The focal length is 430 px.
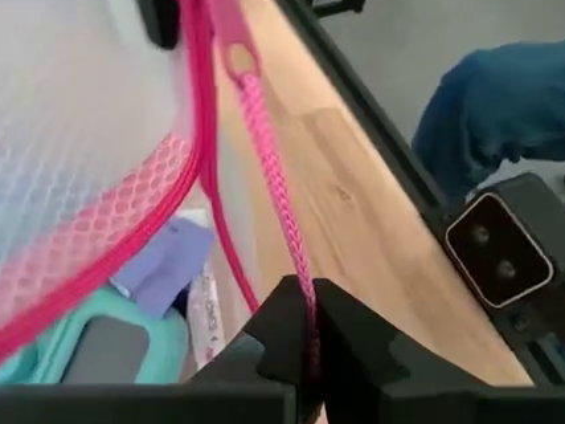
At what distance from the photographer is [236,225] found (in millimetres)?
202

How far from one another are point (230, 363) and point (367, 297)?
0.138 meters

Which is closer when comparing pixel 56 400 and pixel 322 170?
pixel 56 400

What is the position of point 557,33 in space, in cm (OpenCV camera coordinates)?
(102.8, -66.4, 162.8)

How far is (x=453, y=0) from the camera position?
165.4 centimetres

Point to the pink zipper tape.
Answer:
[274,191]

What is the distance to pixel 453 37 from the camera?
1.549m

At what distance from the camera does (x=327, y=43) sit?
10.50 inches

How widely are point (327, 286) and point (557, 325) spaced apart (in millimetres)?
135

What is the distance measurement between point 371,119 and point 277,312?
18.1 centimetres

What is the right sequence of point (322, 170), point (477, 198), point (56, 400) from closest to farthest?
point (56, 400) → point (477, 198) → point (322, 170)

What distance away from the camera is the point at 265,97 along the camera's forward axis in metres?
0.241

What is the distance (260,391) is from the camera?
0.034 m

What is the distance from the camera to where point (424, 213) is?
0.686ft

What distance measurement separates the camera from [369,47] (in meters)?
1.483

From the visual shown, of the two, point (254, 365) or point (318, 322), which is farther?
point (318, 322)

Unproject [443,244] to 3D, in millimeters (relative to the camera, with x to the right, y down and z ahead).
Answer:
(76, 15, 202)
